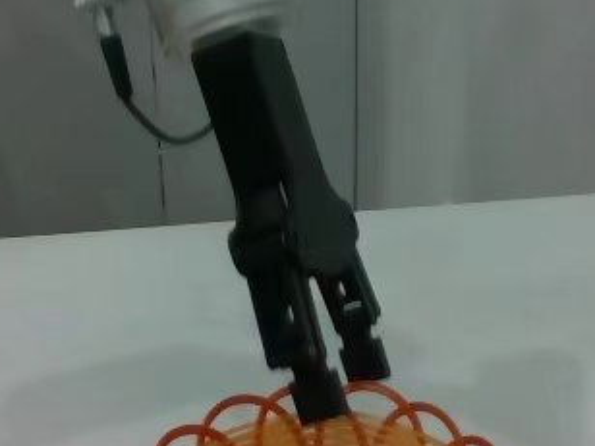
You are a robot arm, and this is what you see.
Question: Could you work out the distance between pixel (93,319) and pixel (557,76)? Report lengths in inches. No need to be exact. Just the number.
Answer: 34

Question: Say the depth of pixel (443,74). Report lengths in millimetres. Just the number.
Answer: 1751

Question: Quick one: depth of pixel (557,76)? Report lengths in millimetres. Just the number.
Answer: 1381

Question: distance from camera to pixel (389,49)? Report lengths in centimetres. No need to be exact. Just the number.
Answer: 199

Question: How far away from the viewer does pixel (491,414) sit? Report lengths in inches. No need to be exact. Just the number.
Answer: 23

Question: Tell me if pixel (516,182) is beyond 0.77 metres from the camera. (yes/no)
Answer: Yes

